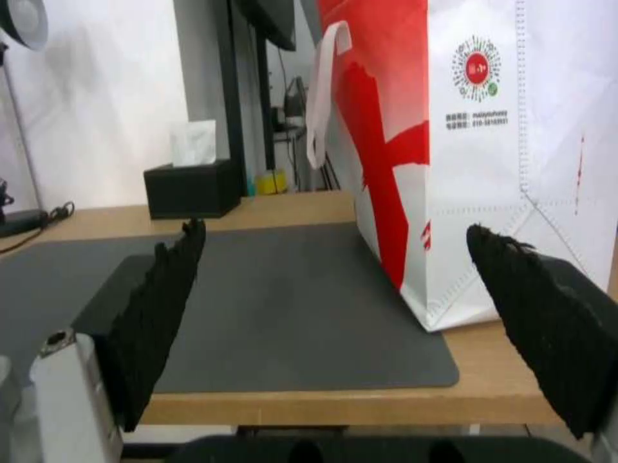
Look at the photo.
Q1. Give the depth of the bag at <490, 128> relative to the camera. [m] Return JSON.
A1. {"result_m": 0.295}

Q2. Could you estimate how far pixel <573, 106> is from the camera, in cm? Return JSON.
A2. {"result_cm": 29.2}

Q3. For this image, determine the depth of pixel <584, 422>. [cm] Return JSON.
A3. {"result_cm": 7.8}

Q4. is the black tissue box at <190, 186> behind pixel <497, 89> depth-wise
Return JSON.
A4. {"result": true}

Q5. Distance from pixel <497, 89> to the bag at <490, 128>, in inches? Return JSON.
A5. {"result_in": 1.1}

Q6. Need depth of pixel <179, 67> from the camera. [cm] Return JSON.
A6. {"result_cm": 87.2}

